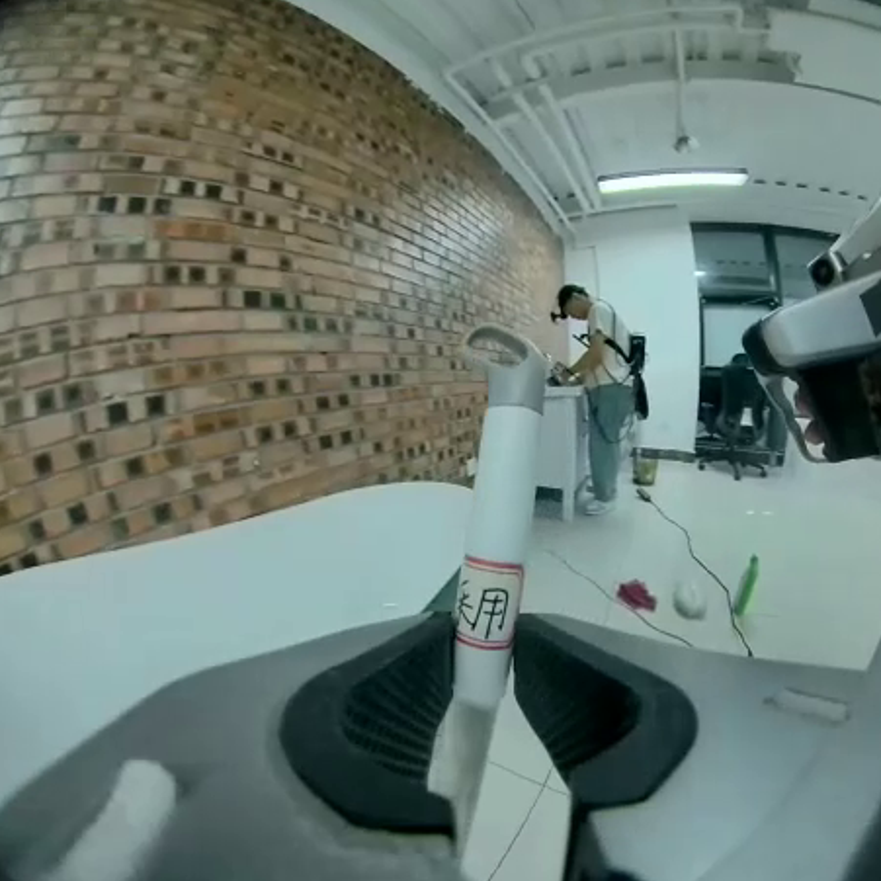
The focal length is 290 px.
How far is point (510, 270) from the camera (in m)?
1.749
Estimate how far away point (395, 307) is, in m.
1.009
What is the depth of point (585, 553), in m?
1.374
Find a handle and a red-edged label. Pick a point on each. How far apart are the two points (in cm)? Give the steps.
Handle: at (518, 383), depth ≈ 10.1 cm
Red-edged label: at (487, 598), depth ≈ 10.0 cm
Difference in the image plane ≈ 7.8 cm
Depth difference = 10.1 − 10.0 = 0.1 cm
Distance = √(difference in the image plane² + depth difference²) = √(7.8² + 0.1²) = 7.8 cm
